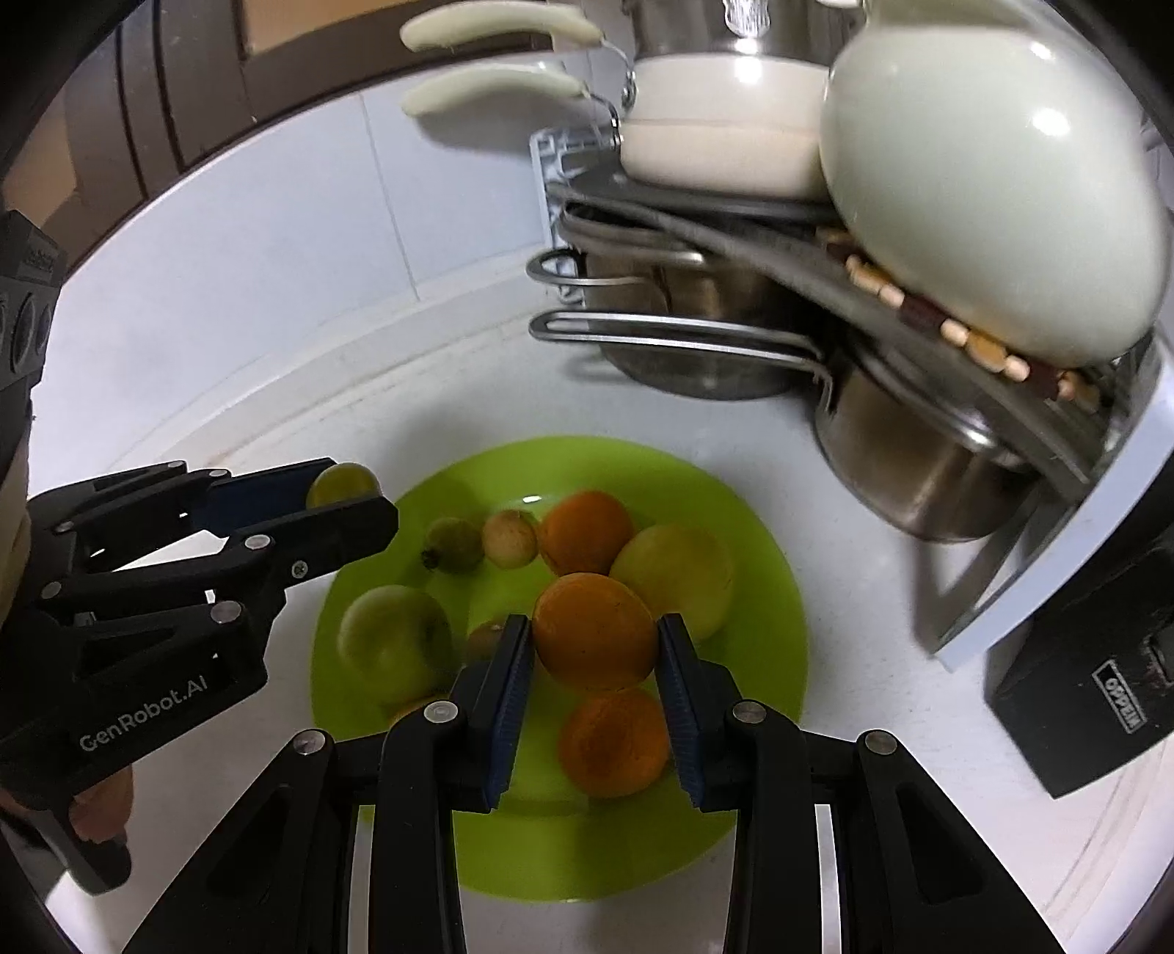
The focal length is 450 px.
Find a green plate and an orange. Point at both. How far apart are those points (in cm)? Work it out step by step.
Green plate: at (552, 842), depth ≈ 13.0 cm
Orange: at (593, 627), depth ≈ 10.6 cm
Gap in the image plane ≈ 9.3 cm
Depth gap = 13.0 − 10.6 = 2.4 cm
Distance = √(gap in the image plane² + depth gap²) = √(9.3² + 2.4²) = 9.6 cm
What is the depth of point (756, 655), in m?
0.17
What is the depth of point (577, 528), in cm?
18.4
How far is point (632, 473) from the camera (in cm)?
23.3
